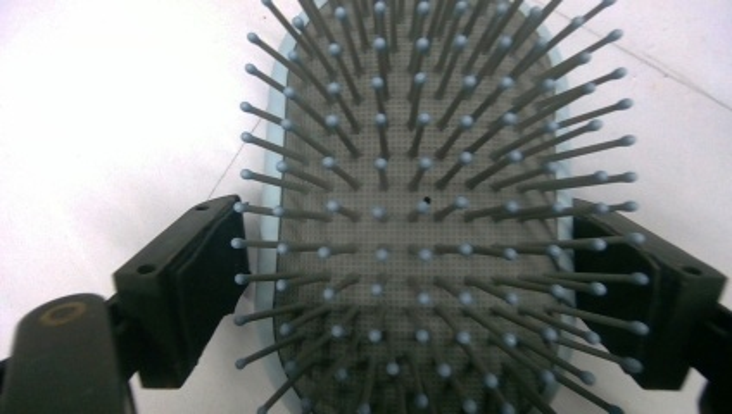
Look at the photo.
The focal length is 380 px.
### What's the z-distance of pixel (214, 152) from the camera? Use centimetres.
Approximately 10cm.

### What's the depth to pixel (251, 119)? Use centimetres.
10cm or so.

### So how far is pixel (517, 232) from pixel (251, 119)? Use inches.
3in

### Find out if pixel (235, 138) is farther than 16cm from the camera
no

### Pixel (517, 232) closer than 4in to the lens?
yes

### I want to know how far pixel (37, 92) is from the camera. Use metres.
Pixel (37, 92) sits about 0.11m away.

